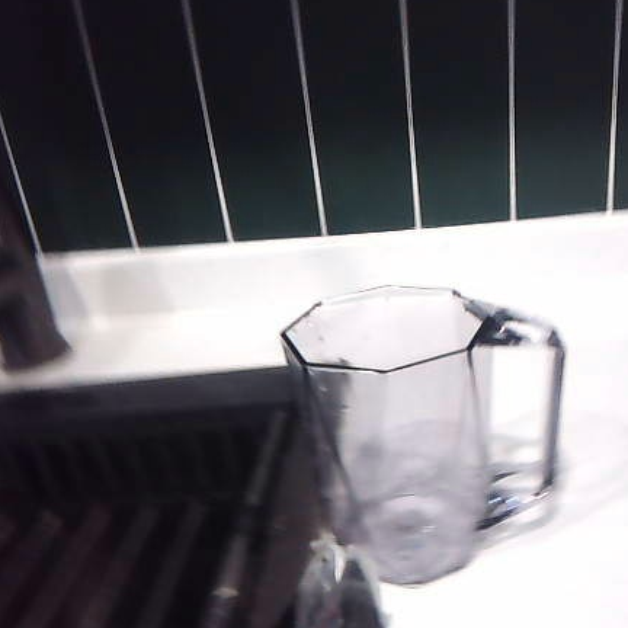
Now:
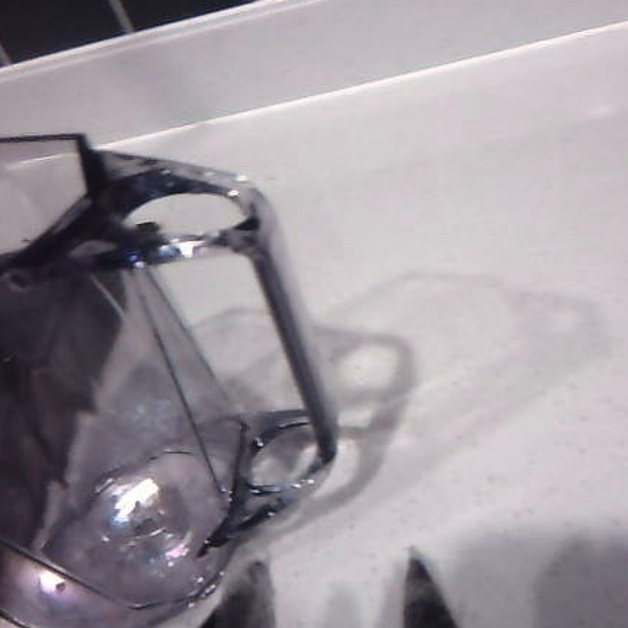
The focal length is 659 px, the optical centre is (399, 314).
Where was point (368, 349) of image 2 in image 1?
[530, 448]
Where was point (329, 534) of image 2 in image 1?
[535, 540]
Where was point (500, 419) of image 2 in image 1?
out of view
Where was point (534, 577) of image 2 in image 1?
out of view
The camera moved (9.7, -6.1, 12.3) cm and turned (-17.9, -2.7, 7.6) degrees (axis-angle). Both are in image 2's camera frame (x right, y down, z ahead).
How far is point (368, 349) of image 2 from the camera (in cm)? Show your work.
Match in image 1: (530, 448)
Lens distortion: small
Corrected for the turn = (530, 448) rotated by (17.9, 2.7, -7.6) degrees = (564, 220)
Parallax in x = 564 - 368 = 196 px
Pixels from centre = 564 - 399 = 165 px
Depth = (focal length · move right - pixels from centre · move ahead) / parallax = (659 · 9.7 - 165 · 12.3) / 196 = (6392.3 - 2029.5) / 196 = 4362.8 / 196 = 22.3 cm
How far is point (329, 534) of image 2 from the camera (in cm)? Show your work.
Match in image 1: (535, 540)
Lens distortion: small
Corrected for the turn = (535, 540) rotated by (17.9, 2.7, -7.6) degrees = (574, 307)
Parallax in x = 574 - 329 = 245 px
Pixels from centre = 574 - 399 = 175 px
Depth = (focal length · move right - pixels from centre · move ahead) / parallax = (659 · 9.7 - 175 · 12.3) / 245 = (6392.3 - 2152.5) / 245 = 4239.8 / 245 = 17.3 cm
